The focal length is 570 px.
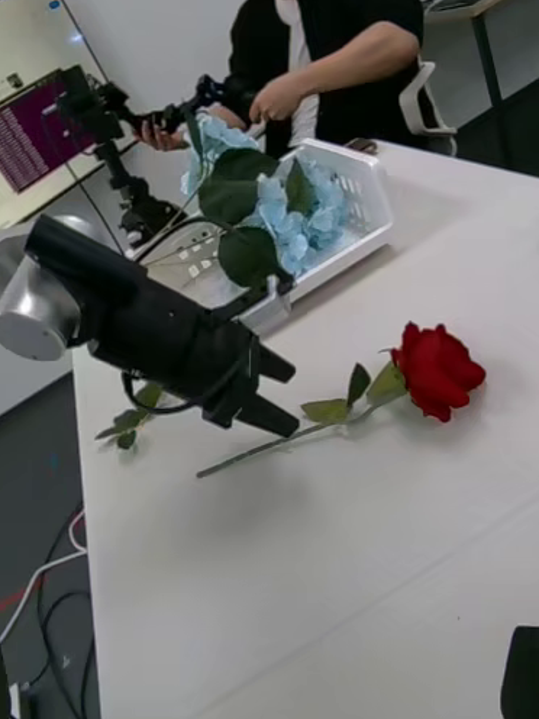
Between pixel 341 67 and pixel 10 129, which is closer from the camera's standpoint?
pixel 341 67

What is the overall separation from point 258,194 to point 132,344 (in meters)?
0.399

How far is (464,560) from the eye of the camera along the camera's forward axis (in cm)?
42.8

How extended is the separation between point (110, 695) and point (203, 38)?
7.786 ft

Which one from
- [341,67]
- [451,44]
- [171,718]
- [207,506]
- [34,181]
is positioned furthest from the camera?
[451,44]

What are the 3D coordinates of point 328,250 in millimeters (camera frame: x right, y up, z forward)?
(88, 166, 871)

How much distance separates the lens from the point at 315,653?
42.4cm

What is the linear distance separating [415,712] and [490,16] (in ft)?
9.878

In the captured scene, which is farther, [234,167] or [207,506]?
[234,167]

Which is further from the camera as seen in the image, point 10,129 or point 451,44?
point 451,44

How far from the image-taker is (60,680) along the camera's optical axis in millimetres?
1434

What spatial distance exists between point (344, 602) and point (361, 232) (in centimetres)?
57.1

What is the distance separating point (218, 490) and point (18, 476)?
1.945 metres

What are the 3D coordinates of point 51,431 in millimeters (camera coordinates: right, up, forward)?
(-940, -309, 2407)

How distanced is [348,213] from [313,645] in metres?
0.649

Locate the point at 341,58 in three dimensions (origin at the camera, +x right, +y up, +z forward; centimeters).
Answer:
(15.1, 63.8, 121.2)

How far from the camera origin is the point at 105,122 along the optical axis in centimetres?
108.1

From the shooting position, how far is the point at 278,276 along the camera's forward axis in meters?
0.494

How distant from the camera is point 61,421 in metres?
2.433

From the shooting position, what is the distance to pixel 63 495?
2030mm

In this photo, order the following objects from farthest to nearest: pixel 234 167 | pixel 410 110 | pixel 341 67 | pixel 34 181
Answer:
pixel 34 181, pixel 410 110, pixel 341 67, pixel 234 167

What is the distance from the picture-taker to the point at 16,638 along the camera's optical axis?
1.604 meters

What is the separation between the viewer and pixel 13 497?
2153 mm
